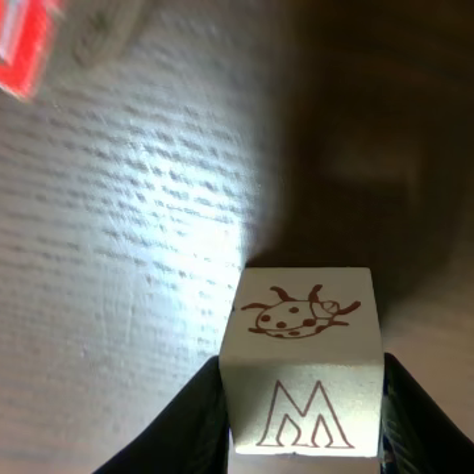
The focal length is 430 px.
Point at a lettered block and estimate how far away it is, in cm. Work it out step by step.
Location: (300, 350)
Edge pixels: (220, 362), (382, 362)
Apparent size = 382 − 220 = 162 px
Physical size ≈ 3.0 cm
Distance = focal length × physical size ÷ apparent size = 430 × 3.0 ÷ 162 = 8.0 cm
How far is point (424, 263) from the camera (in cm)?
10.1
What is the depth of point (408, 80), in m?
0.081
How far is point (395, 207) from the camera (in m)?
0.094
